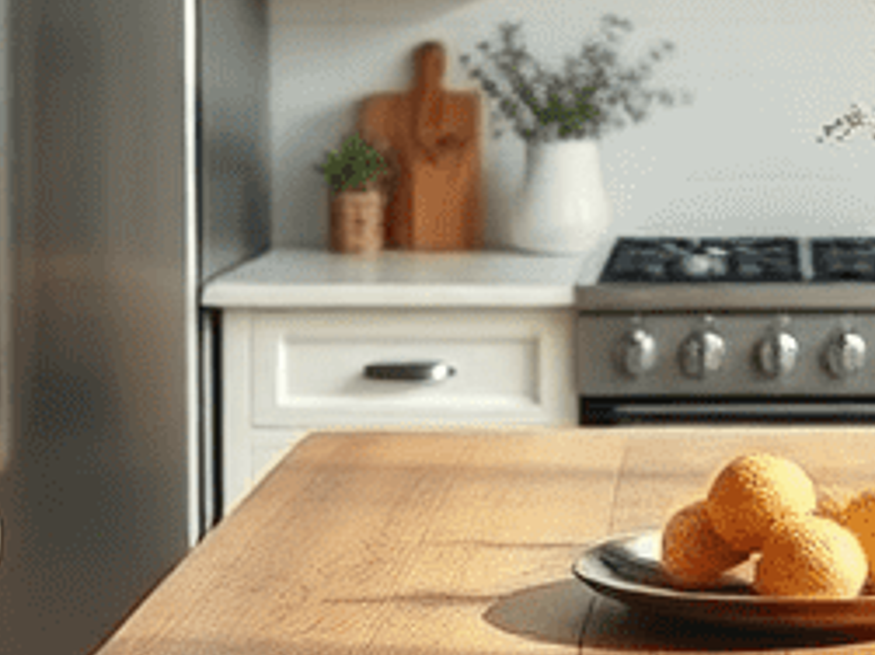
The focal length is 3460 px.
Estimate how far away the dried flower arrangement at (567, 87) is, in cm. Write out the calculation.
Edges: (461, 62), (673, 44)
True size ≈ 35.5 cm
Size in pixels = √((673 - 461)² + (62 - 44)²) = 213 px
Depth = focal length · true size / size in pixels = 3460 · 35.5 / 213 = 576.7 cm
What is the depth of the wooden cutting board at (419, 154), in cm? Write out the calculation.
Edges: (420, 44), (423, 250)
True size ≈ 34.4 cm
Size in pixels = √((423 - 420)² + (250 - 44)²) = 206 px
Depth = focal length · true size / size in pixels = 3460 · 34.4 / 206 = 577.8 cm
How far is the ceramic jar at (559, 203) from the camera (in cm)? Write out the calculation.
Edges: (559, 138), (559, 255)
True size ≈ 18.9 cm
Size in pixels = 255 - 138 = 117 px
Depth = focal length · true size / size in pixels = 3460 · 18.9 / 117 = 558.9 cm
